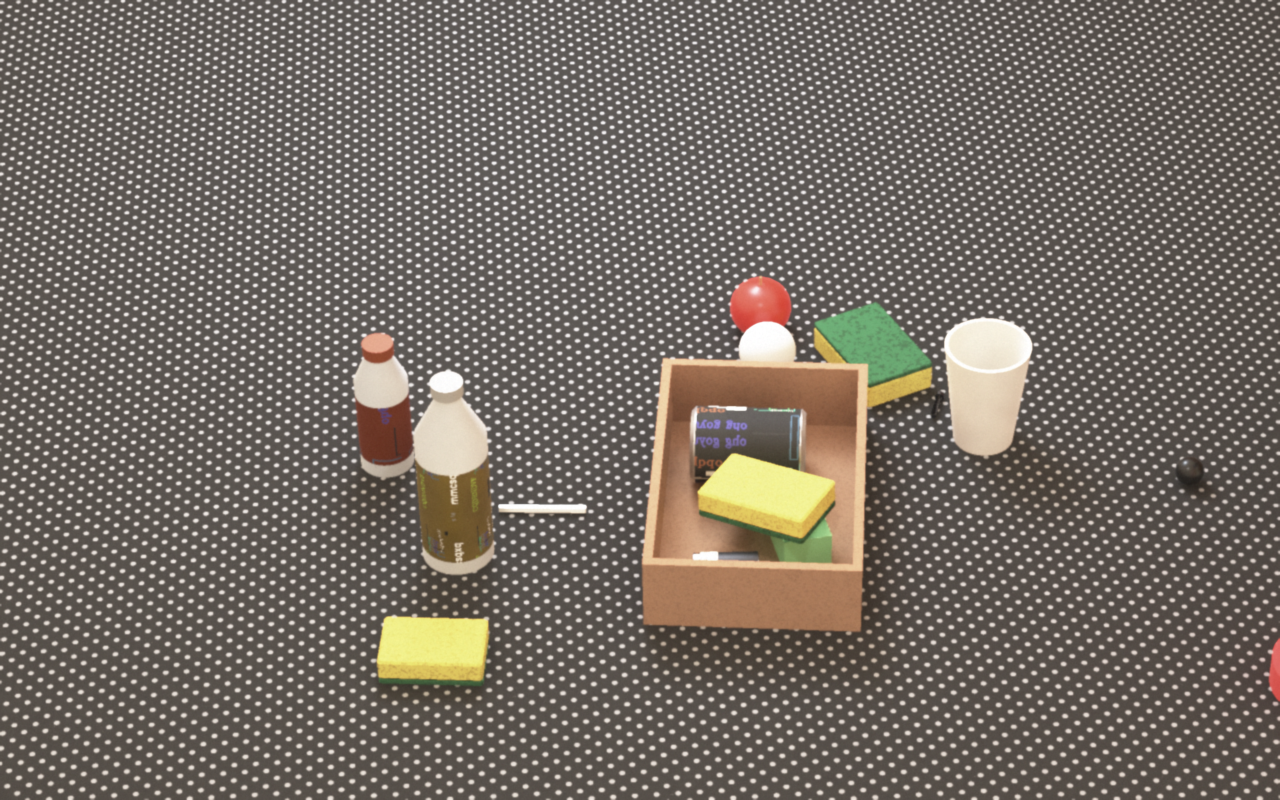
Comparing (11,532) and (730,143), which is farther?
(730,143)

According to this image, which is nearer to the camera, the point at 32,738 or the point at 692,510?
the point at 32,738

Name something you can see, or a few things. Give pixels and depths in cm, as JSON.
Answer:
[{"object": "bottle", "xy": [453, 481], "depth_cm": 305.8}, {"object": "ball", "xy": [1189, 471], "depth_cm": 319.0}]

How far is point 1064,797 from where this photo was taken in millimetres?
2893

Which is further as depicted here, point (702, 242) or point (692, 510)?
point (702, 242)

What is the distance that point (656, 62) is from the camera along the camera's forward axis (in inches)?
149.48

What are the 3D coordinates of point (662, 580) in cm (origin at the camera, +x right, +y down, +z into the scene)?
(2.1, 16.5, 303.7)

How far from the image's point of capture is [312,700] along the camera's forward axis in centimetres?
300.4

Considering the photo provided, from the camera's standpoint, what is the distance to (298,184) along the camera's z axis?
3.625 metres

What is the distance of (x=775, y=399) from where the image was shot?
326.9 centimetres

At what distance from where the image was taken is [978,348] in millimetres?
3247

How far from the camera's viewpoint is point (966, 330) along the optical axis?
10.599 ft

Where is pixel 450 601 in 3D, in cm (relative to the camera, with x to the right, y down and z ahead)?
(-17.7, 18.8, 310.3)

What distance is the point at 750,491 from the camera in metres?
3.106

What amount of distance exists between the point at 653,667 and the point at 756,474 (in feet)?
0.729

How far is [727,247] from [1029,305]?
328 mm

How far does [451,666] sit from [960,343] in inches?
24.07
